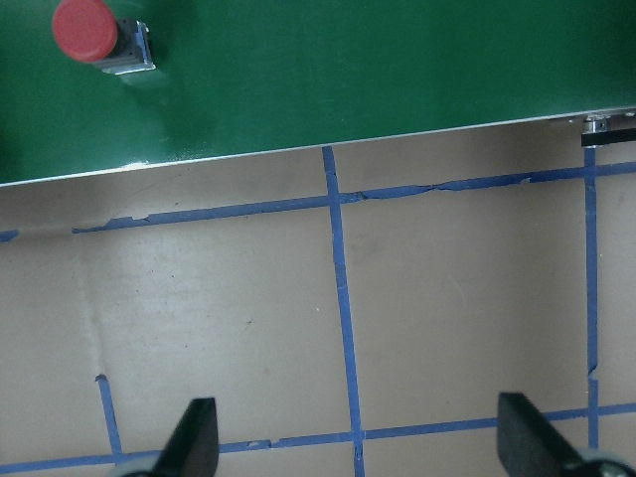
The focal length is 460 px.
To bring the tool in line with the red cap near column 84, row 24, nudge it left.
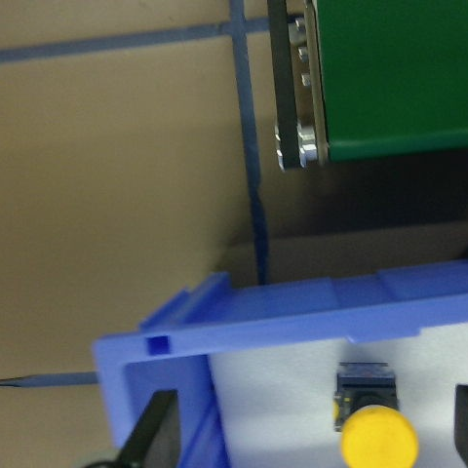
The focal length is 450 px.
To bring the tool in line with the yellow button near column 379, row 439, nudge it right.
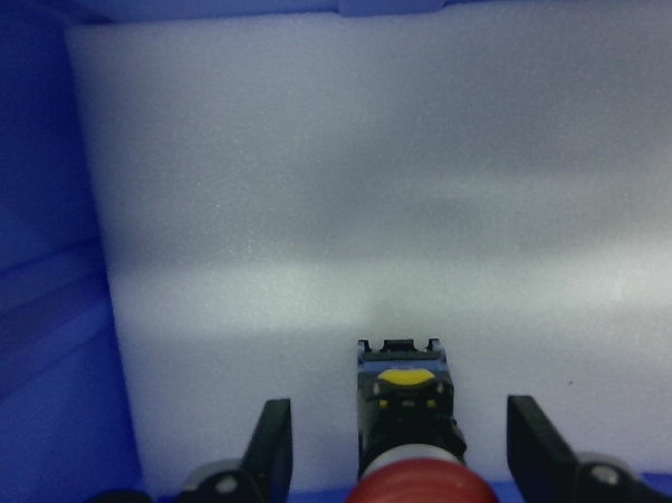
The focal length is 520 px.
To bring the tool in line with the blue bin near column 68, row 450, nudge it left.
